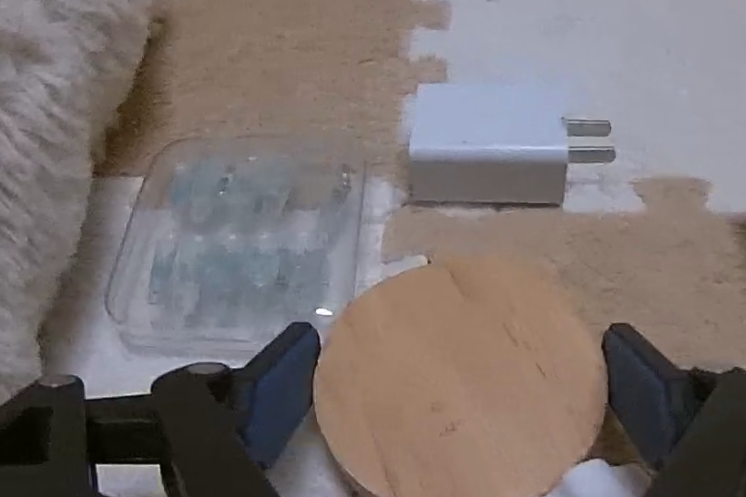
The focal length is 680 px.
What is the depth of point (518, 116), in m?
0.204
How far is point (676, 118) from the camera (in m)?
0.238
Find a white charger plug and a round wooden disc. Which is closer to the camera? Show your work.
White charger plug: pixel (485, 145), depth ≈ 19.6 cm
Round wooden disc: pixel (460, 380), depth ≈ 14.9 cm
Comparison: 14.9 < 19.6
Answer: round wooden disc
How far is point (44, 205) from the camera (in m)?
0.145
